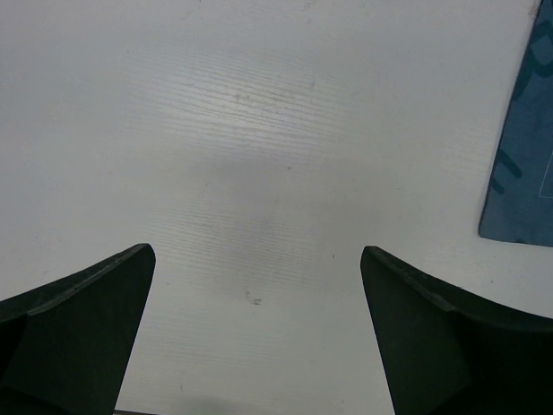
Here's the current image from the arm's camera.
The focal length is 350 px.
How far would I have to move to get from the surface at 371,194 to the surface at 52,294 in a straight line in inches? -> Estimated: 10.9 inches.
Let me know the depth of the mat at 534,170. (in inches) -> That's 12.8 inches.
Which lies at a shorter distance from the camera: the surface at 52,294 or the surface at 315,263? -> Closer: the surface at 52,294
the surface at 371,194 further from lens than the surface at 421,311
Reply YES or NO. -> YES.
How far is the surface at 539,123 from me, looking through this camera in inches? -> Approximately 12.5 inches.
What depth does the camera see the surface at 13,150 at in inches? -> 11.6 inches from the camera.
